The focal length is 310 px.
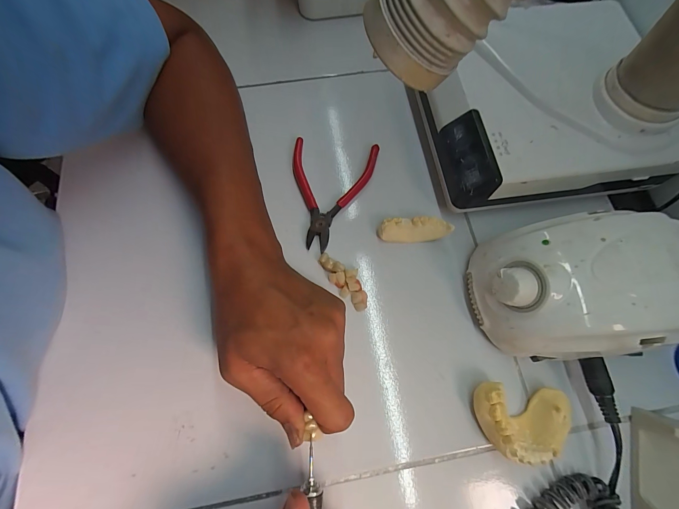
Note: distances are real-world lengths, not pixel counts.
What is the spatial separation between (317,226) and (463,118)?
0.16 metres

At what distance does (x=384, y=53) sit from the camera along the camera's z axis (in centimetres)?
16.8

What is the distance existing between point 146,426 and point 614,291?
35.7 cm

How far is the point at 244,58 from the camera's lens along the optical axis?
499 mm

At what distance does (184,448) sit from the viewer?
0.24 m

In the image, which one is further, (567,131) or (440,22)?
(567,131)

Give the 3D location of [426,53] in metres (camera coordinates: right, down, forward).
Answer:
(0.047, -0.108, 0.165)

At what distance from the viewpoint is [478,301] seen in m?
0.26

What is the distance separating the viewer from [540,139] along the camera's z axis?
0.846 ft

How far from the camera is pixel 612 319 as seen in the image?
20.3cm

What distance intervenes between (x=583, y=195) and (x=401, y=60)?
0.24m

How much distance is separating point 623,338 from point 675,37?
197 millimetres

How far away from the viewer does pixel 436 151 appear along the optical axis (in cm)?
28.7

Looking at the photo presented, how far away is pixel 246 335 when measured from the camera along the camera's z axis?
0.20 meters

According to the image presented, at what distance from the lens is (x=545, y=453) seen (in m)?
0.22

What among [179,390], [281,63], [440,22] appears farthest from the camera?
[281,63]

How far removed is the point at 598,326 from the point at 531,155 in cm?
14.1

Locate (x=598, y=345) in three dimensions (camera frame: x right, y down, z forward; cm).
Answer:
(18.0, 6.3, 21.3)

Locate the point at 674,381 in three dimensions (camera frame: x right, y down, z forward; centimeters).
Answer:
(28.5, 10.8, 26.0)

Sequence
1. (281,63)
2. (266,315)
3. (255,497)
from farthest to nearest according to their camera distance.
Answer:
(281,63), (255,497), (266,315)

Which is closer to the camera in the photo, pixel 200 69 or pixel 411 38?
pixel 411 38

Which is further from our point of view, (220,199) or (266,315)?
(220,199)

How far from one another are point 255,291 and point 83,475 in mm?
194
